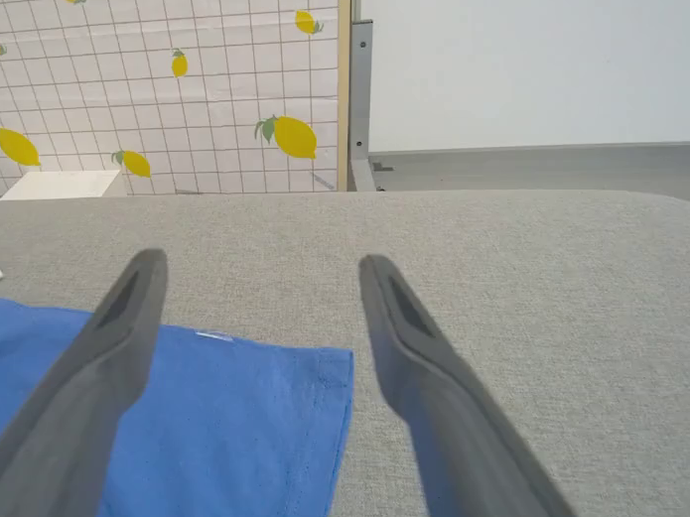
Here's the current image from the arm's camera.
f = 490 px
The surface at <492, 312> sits 334 mm from the camera.
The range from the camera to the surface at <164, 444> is 240 mm.
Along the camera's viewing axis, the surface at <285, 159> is 867 mm out.
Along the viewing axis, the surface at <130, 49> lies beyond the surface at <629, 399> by 439 mm.
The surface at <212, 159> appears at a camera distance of 862 mm.
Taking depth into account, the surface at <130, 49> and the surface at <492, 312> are 702 mm apart.
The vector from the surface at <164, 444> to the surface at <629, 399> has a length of 243 mm.
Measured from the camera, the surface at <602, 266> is 379 mm away.
